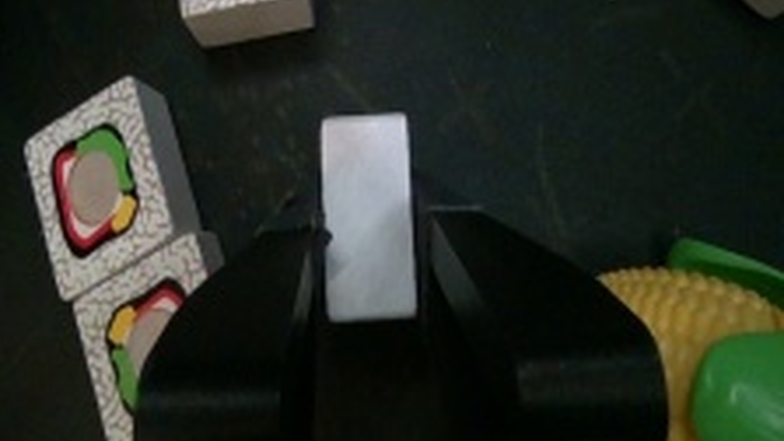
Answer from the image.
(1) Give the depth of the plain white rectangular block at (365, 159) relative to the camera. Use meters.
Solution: 0.132 meters.
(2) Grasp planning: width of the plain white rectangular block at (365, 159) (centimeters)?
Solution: 2.0 centimeters.
